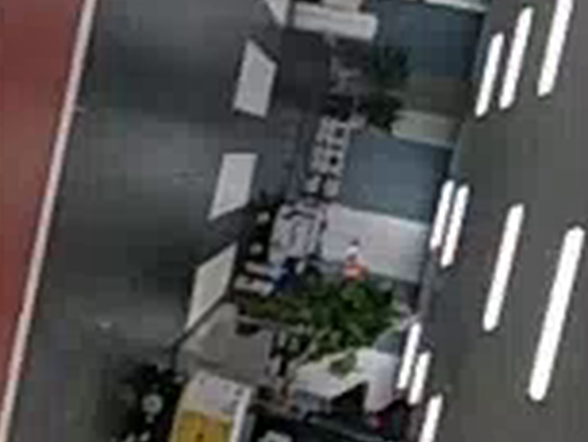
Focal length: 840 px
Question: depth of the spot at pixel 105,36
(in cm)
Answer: 331.0 cm

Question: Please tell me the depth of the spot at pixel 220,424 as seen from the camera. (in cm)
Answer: 551.4 cm

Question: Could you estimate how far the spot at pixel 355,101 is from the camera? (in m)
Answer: 14.694 m

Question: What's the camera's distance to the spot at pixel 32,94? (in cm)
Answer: 270.9 cm

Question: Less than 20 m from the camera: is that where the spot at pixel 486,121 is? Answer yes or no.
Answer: yes

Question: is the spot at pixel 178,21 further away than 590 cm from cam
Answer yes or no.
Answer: no

